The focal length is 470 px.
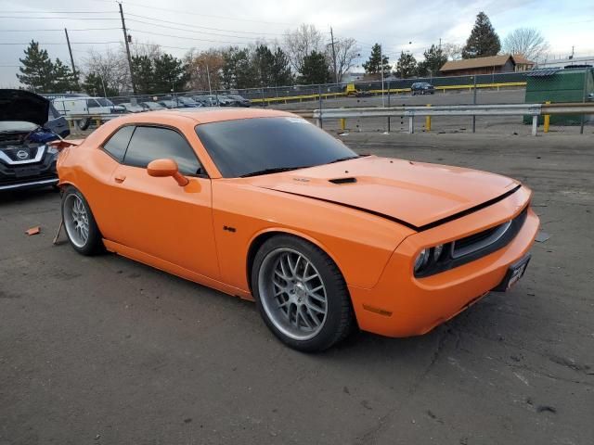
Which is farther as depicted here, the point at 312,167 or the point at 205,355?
the point at 312,167

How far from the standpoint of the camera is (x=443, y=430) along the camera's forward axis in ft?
7.28

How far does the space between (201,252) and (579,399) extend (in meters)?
2.43

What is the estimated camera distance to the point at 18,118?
8.77 metres

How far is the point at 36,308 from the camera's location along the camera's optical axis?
3746 millimetres

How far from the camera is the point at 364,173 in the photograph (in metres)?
3.32

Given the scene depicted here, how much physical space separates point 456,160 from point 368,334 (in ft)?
23.2

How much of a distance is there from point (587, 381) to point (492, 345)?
0.53m

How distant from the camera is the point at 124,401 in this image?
8.32ft

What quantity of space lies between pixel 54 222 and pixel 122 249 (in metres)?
2.80

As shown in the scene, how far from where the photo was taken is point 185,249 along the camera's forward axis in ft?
11.5

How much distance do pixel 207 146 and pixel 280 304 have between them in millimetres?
1310

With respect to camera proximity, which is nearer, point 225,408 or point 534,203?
point 225,408

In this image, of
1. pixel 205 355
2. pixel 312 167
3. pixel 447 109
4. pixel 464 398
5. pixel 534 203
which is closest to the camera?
pixel 464 398

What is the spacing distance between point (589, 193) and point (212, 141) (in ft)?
18.1

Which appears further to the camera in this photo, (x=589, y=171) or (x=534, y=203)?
(x=589, y=171)

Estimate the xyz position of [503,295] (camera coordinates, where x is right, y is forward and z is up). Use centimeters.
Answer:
(157, 359, -55)

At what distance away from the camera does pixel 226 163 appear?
342 cm

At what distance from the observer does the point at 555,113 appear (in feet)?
37.8

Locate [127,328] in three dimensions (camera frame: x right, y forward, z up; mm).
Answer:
(-1199, 3338, -752)

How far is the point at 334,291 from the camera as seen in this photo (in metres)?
2.61

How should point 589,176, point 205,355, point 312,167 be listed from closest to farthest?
point 205,355, point 312,167, point 589,176

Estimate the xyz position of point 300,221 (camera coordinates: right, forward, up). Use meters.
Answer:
(0.02, 2.71, 0.01)
